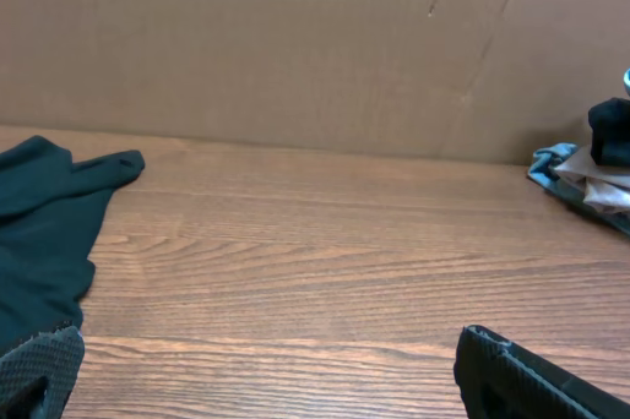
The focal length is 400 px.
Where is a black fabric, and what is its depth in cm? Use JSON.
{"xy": [624, 120], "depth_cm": 46.9}
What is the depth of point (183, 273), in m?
0.354
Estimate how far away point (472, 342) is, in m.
0.089
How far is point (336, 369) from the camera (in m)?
0.286
